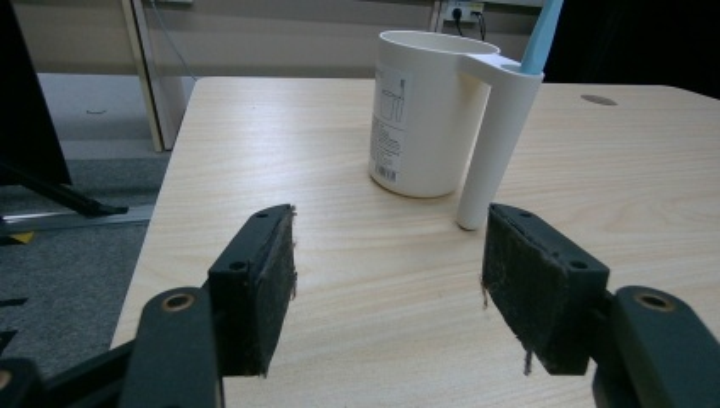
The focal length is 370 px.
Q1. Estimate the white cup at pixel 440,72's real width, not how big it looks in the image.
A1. 90 mm.

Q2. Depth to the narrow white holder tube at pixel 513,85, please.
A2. 178 mm.

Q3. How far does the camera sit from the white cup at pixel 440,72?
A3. 207 mm.

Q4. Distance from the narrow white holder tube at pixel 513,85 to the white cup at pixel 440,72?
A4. 44 mm.

